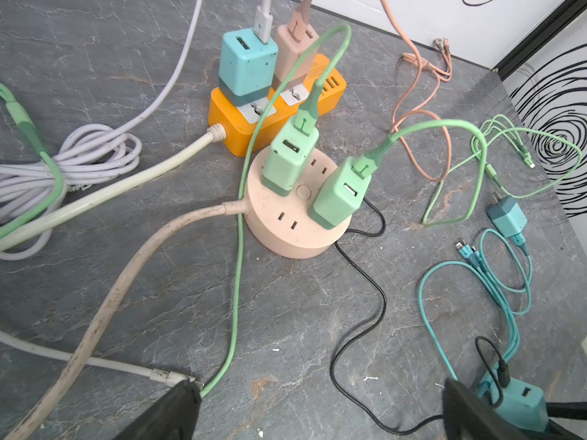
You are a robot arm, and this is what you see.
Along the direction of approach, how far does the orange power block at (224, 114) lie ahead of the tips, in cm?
approximately 18.8 cm
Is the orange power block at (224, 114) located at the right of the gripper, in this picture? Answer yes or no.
no
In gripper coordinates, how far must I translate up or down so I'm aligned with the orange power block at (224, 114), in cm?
up by 7.7 cm
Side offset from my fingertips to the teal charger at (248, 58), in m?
left by 0.051 m
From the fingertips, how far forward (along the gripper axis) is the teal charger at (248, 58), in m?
approximately 0.174 m
